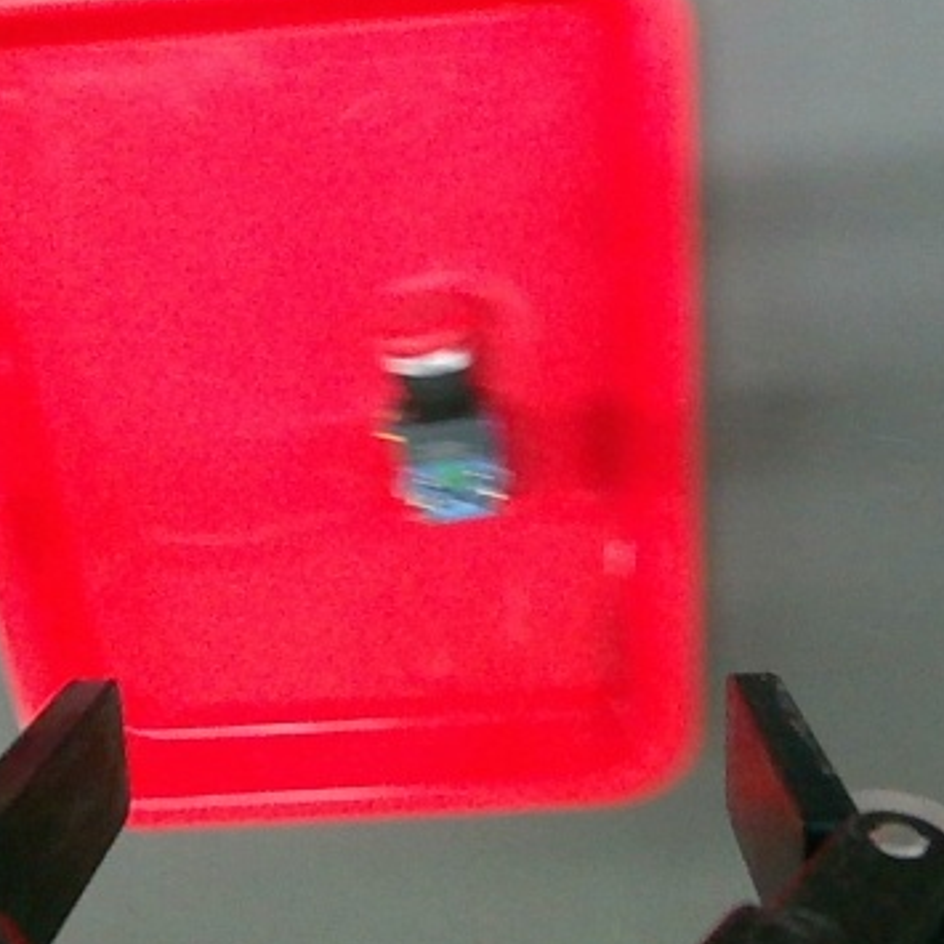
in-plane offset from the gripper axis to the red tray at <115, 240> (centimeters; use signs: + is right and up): [-12.5, 8.5]
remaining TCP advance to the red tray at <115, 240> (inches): 8.2
